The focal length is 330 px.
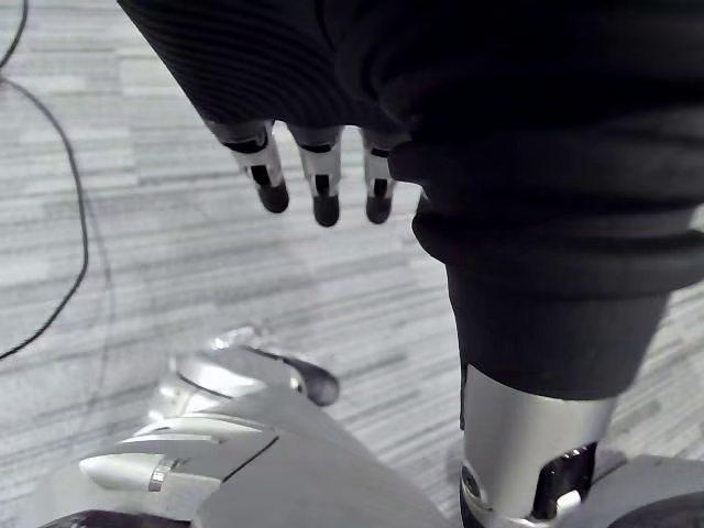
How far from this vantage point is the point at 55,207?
1.790 ft

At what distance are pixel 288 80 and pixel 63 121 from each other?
750mm

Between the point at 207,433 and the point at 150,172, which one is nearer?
the point at 207,433

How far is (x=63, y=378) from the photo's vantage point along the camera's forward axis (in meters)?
0.476

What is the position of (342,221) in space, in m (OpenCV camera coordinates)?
(-0.038, -0.111, 0.696)

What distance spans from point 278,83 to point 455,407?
65.2 centimetres

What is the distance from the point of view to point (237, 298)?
58.0 centimetres

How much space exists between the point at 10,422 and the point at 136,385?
152mm

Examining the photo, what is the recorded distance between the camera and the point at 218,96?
97mm

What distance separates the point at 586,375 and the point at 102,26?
0.984 meters

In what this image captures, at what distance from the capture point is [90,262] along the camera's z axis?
535 millimetres

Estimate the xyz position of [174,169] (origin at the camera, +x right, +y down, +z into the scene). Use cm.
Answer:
(-34.7, -19.6, 62.4)

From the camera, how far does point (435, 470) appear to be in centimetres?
57.9

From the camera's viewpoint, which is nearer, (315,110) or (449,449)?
(315,110)

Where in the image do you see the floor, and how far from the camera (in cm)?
[133,253], 55.7 cm

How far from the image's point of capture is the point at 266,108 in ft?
0.331

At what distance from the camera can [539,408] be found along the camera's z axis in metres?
0.059
